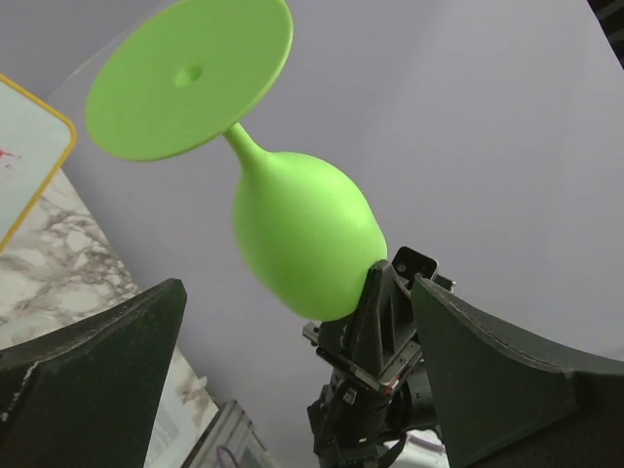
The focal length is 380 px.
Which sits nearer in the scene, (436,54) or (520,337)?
(520,337)

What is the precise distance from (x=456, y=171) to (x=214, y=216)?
1.543ft

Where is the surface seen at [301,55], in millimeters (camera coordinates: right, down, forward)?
(-24, -326, 674)

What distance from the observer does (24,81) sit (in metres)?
0.713

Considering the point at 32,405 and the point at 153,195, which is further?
the point at 153,195

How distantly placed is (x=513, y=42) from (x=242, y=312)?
0.699 m

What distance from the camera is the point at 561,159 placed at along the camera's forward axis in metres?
0.638

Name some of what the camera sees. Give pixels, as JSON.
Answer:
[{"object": "wine glass", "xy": [304, 239]}]

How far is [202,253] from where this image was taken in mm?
794

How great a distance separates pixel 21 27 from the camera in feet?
1.964

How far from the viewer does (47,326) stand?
0.566 m

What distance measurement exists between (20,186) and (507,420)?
54.0 cm

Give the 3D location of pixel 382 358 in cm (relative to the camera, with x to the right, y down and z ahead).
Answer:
(4.5, 7.9, 25.3)

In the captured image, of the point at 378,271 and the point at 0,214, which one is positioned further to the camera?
the point at 0,214

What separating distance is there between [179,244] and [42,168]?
36.0 centimetres

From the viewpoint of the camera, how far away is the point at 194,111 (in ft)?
0.357

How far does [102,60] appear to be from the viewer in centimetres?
75.0

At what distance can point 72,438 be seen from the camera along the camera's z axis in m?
0.081
